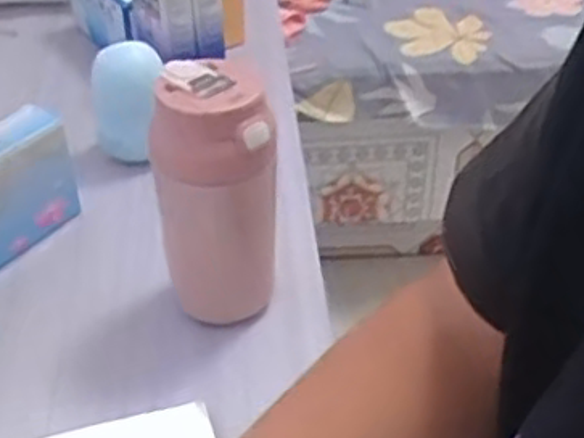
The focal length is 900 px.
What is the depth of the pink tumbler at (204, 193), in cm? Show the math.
Endpoints: (212, 60), (212, 325)
Physical size ≈ 17.4 cm
Apparent size = 325 - 60 = 265 px
Distance = focal length * physical size / apparent size = 900 * 17.4 / 265 = 59.1 cm
